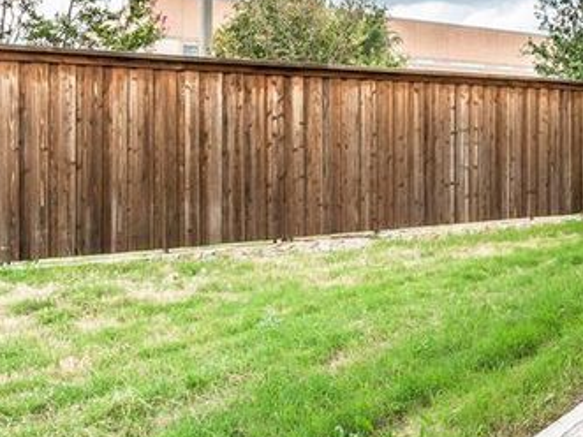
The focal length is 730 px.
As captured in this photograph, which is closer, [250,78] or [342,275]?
[342,275]

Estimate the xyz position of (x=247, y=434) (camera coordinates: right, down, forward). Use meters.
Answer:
(-0.14, 0.81, 2.97)

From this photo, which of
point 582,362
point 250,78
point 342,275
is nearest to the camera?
point 582,362

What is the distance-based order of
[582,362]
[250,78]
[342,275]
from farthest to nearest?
[250,78] > [342,275] > [582,362]

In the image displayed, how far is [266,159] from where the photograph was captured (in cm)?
677

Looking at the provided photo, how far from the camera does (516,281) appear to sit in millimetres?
5188

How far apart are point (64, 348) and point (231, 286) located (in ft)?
4.62

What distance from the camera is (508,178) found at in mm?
7913

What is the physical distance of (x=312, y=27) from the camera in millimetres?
10647

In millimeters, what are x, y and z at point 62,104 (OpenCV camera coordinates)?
(-1668, -889, 5962)

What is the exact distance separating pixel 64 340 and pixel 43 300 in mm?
794

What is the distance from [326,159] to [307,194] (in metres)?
0.39

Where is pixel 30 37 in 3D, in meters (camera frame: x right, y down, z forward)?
(-2.84, -2.08, 8.88)

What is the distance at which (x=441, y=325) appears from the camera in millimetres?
4227

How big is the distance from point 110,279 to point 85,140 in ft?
3.94

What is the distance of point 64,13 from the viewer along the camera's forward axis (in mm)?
8987

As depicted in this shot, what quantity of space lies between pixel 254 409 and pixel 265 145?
384 centimetres

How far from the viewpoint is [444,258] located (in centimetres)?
613

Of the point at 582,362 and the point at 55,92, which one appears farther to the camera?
the point at 55,92

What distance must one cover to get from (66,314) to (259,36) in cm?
701

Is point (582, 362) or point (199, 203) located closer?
point (582, 362)

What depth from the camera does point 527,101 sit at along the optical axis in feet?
26.0

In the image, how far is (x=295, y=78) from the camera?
22.3 ft
